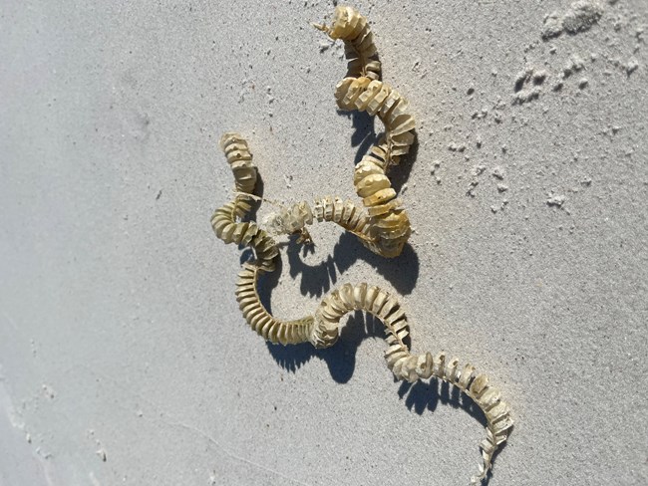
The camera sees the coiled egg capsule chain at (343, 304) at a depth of 78.8 cm.
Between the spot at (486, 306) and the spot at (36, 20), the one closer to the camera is the spot at (486, 306).
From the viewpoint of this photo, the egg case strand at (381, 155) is 76.5 cm away.
